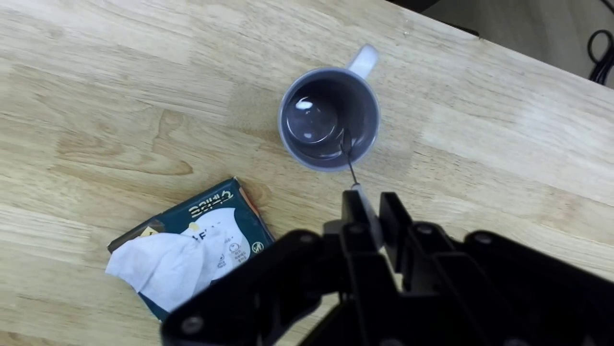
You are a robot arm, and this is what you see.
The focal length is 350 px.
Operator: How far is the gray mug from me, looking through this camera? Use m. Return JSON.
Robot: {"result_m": 0.401}
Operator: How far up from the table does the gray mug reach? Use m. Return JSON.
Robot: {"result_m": 0.126}
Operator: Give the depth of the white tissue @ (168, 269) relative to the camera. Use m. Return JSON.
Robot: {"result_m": 0.391}
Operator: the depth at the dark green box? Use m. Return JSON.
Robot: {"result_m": 0.388}
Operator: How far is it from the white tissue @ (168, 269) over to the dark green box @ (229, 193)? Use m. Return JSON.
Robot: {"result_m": 0.109}
